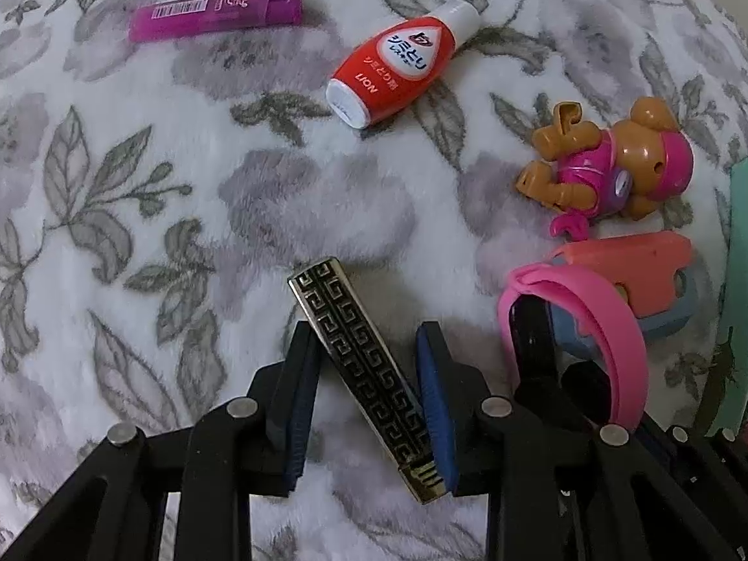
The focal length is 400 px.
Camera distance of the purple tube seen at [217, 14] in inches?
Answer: 5.7
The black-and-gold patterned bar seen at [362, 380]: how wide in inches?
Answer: 0.6
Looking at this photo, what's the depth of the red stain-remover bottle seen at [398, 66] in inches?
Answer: 5.2
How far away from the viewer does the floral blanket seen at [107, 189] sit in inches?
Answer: 5.2
